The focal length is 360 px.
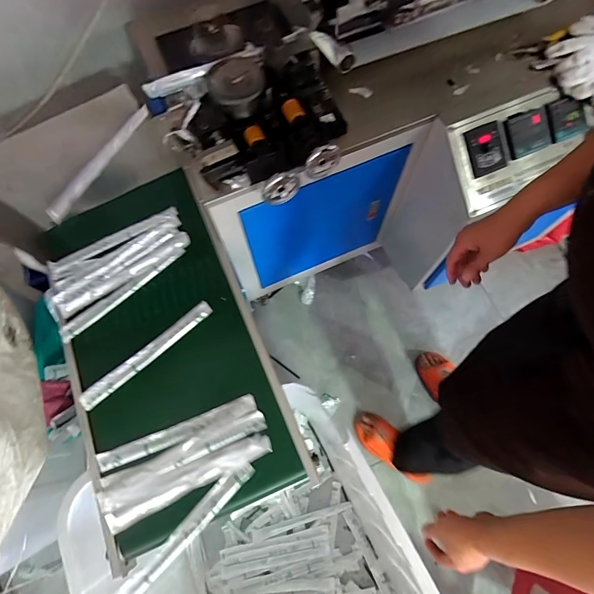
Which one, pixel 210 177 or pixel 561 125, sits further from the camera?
pixel 561 125

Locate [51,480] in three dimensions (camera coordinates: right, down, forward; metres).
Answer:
(-0.602, 0.450, 0.851)

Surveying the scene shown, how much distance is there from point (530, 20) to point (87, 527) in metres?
1.250

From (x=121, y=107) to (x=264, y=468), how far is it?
0.653 metres

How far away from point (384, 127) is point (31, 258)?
2.406 feet

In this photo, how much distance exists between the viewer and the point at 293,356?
3.596 ft

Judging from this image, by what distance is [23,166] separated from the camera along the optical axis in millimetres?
626

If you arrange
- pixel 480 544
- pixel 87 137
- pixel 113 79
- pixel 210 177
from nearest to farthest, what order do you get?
1. pixel 480 544
2. pixel 210 177
3. pixel 87 137
4. pixel 113 79

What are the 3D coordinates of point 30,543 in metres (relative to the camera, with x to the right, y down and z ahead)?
(-0.621, 0.573, 0.804)

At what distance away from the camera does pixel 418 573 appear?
56.8 centimetres

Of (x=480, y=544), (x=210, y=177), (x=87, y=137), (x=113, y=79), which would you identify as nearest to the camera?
(x=480, y=544)

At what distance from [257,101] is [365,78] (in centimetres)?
21.5

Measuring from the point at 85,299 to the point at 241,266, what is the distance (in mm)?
332

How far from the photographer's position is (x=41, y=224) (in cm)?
74.1

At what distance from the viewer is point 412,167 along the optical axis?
0.778 m

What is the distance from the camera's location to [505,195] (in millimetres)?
676

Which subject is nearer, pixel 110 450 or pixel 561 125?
pixel 110 450

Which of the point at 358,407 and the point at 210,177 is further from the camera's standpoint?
the point at 358,407

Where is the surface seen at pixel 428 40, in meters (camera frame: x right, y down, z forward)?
(0.236, -0.459, 0.662)

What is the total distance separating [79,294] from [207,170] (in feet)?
1.206

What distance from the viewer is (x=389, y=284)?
1.151m

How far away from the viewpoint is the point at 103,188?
29.65 inches

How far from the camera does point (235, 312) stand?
67.4 cm
